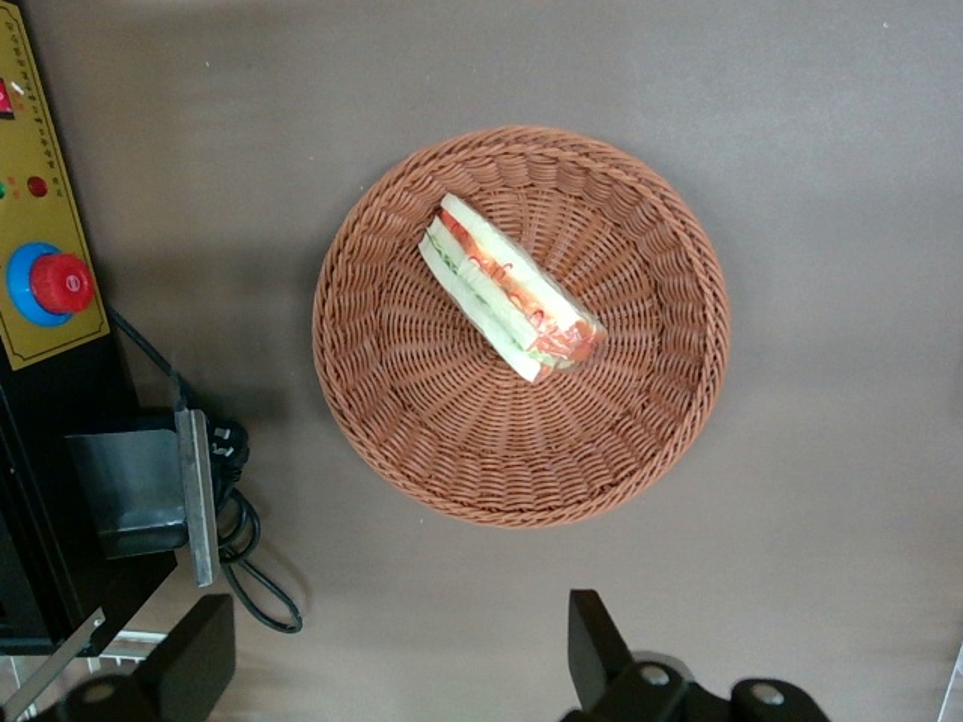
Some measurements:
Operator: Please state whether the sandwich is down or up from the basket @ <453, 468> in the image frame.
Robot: up
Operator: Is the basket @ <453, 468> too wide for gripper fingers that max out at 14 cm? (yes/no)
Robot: yes
